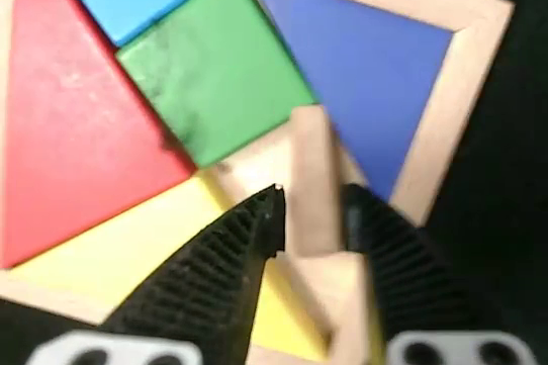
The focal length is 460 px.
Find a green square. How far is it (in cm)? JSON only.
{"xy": [213, 81], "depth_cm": 11.7}
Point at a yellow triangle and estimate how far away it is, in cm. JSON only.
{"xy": [121, 253], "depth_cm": 13.7}
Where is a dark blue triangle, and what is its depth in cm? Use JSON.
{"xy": [364, 76], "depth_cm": 11.5}
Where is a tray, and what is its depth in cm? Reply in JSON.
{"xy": [448, 96], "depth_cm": 11.5}
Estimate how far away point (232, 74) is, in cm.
11.6
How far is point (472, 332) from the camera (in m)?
0.080
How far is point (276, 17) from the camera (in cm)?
11.2
